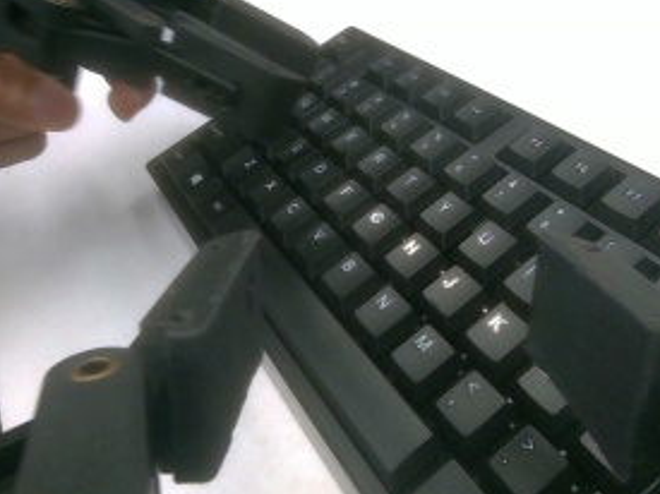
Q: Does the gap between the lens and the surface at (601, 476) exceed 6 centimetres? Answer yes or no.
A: yes
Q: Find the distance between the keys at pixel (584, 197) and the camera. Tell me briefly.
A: Roughly 15.8 centimetres.
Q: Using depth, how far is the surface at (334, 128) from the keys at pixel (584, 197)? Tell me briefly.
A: I get 10.1 centimetres.
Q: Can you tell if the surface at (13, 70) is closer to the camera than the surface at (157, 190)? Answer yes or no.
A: yes
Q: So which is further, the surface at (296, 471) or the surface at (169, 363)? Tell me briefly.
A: Looks like the surface at (296, 471).
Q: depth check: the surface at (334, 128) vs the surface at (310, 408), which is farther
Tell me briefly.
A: My answer is the surface at (334, 128).
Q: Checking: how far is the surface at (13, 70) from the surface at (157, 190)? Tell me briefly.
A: About 9.3 centimetres, straight-line.
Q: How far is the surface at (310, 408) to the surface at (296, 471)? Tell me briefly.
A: 2.1 centimetres
